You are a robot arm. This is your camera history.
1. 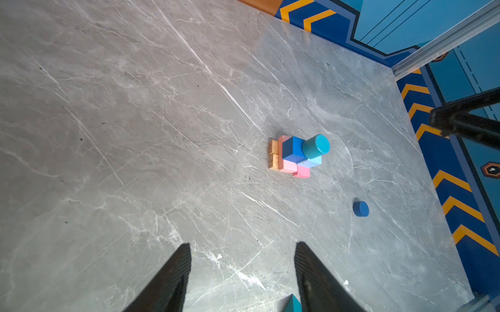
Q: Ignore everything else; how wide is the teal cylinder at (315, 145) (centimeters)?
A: 2.8 cm
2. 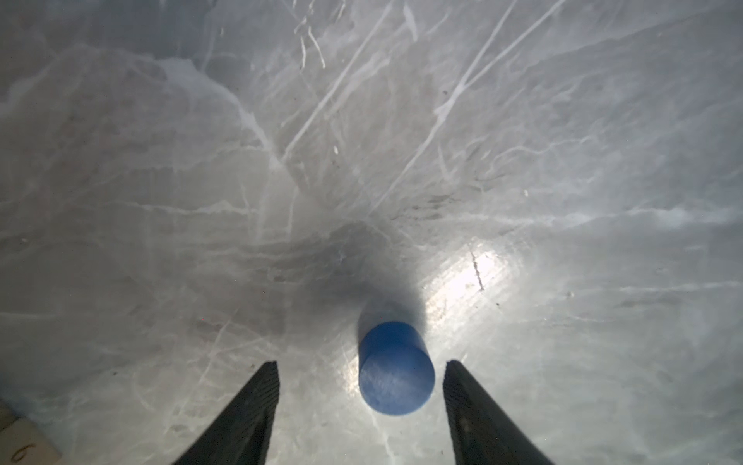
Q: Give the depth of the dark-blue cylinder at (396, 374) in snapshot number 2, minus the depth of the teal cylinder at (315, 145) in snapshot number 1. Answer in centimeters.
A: -15.9 cm
